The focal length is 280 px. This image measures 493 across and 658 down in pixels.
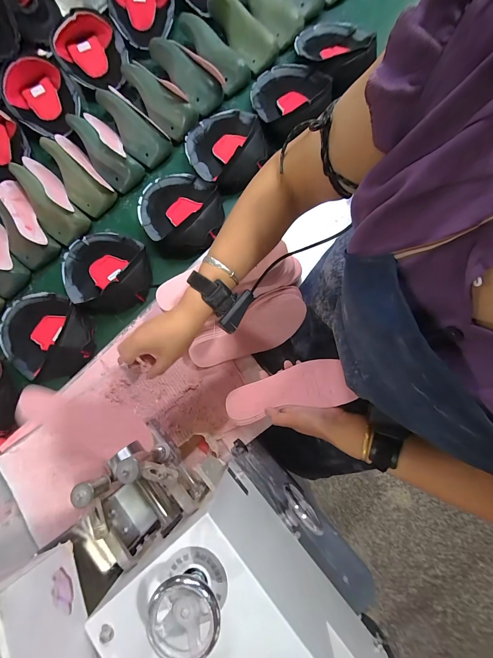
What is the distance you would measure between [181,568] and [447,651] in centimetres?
138.9

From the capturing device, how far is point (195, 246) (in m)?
0.64

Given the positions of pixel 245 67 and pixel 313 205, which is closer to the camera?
pixel 313 205

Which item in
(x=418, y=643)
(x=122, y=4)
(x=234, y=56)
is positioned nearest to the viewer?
(x=234, y=56)

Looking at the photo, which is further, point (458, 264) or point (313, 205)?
point (313, 205)

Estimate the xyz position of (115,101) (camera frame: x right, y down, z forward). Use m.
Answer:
(-0.329, -0.572, 0.701)

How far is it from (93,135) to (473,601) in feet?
6.39

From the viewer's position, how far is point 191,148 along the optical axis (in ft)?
2.31

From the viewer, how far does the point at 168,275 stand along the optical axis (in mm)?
704

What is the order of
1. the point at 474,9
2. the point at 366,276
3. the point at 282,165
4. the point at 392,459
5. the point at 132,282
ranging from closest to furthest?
1. the point at 474,9
2. the point at 366,276
3. the point at 282,165
4. the point at 392,459
5. the point at 132,282

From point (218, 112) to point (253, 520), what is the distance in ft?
3.02

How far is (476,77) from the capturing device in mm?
163

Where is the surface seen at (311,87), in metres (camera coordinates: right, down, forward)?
(0.167, -0.612, 0.706)

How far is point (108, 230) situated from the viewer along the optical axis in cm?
70.2

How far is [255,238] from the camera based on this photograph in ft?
1.24

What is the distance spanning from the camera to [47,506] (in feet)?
1.78

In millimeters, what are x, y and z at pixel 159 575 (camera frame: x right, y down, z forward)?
(-91, 258, 289)

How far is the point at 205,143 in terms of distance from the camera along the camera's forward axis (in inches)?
28.31

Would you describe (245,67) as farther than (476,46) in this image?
Yes

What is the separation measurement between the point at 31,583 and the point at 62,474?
34.2 cm

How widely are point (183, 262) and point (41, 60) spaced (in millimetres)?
676

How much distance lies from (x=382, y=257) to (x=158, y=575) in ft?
1.27

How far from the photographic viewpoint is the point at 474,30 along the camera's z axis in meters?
0.16
